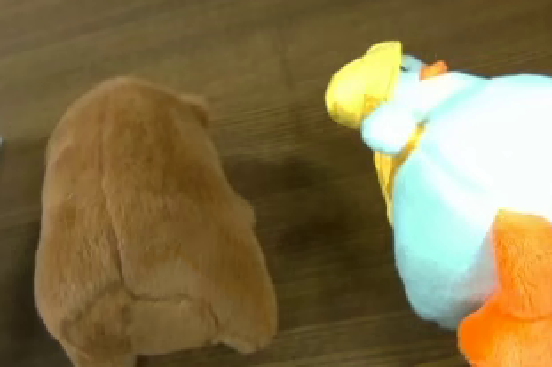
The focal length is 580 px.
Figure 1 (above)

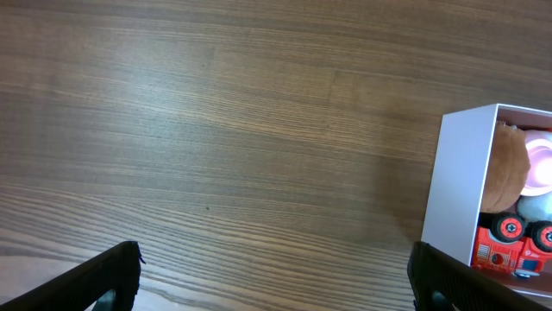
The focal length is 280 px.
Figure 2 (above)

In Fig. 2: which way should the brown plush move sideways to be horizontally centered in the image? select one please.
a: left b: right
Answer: a
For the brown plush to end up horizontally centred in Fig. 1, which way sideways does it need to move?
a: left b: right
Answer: b
